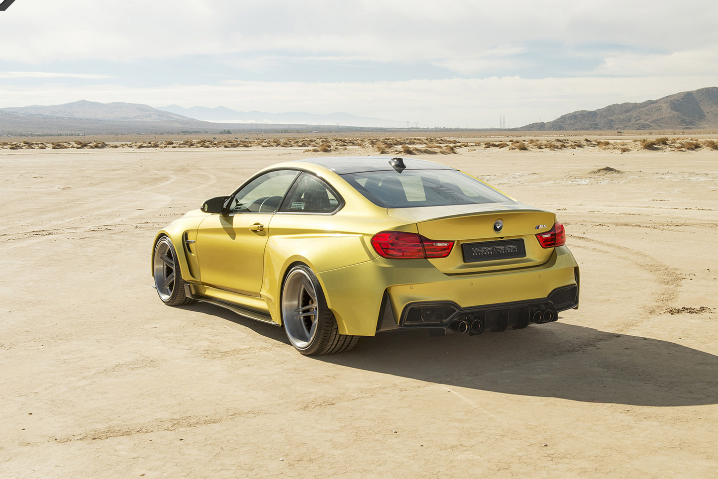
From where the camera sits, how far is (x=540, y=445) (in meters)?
4.24

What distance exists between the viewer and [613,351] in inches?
242

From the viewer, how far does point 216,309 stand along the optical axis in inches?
326

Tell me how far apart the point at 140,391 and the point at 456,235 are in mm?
2396

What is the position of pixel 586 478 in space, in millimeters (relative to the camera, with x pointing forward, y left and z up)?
(3773, -1094, -1153)

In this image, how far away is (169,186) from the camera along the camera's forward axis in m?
25.8

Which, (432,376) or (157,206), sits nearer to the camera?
(432,376)

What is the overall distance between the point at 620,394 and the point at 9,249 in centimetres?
987

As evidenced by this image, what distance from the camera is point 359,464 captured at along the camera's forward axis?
4.04m

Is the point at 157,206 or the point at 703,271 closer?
the point at 703,271

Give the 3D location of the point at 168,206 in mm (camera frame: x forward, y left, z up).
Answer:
(18831, 4413, 774)

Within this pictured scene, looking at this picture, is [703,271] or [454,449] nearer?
[454,449]

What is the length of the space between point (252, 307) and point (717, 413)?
12.6 feet

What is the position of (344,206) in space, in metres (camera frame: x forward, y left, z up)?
(6.15, 0.11, 0.26)

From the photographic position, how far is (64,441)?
4488 mm

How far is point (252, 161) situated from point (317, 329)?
38.4 m

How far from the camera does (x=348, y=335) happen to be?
5.89 meters

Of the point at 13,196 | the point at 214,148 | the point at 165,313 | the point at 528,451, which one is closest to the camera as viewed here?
the point at 528,451

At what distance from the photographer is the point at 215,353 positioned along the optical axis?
21.0 feet

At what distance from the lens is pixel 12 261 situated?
1099 cm

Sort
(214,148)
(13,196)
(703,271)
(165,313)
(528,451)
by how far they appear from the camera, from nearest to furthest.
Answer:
(528,451) < (165,313) < (703,271) < (13,196) < (214,148)

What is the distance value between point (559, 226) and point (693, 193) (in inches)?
661

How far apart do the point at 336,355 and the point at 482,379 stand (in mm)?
1321
